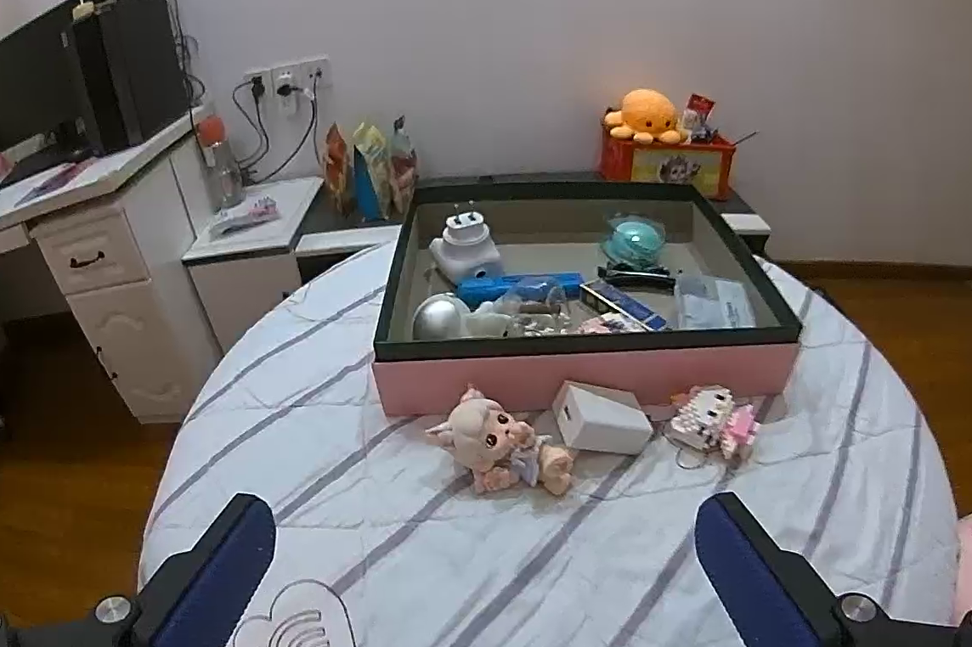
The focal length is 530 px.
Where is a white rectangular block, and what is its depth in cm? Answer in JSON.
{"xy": [600, 419], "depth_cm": 28.8}
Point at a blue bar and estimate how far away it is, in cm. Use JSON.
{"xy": [519, 287], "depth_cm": 39.3}
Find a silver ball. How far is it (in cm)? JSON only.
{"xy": [440, 318], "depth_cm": 34.1}
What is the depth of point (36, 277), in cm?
156.6
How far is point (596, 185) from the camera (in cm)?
47.9
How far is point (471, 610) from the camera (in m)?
0.233
